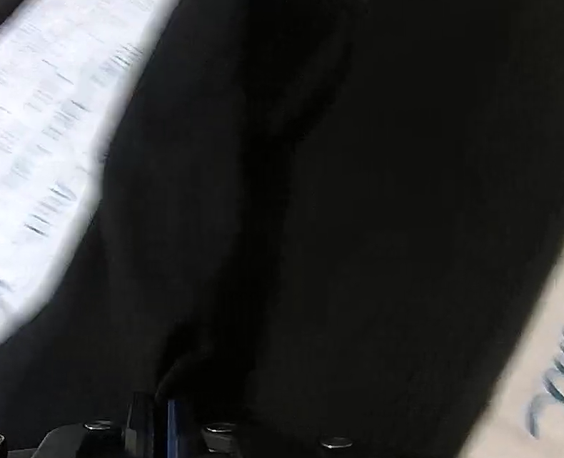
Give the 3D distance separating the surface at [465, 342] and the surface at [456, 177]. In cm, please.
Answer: about 5.6 centimeters
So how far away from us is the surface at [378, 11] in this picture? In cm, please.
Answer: about 25.2 centimeters
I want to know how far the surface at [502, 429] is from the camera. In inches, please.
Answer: about 4.8 inches
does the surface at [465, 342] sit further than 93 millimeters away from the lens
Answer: yes
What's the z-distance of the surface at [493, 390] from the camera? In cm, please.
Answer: about 12.9 centimeters
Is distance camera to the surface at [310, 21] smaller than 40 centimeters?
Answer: yes
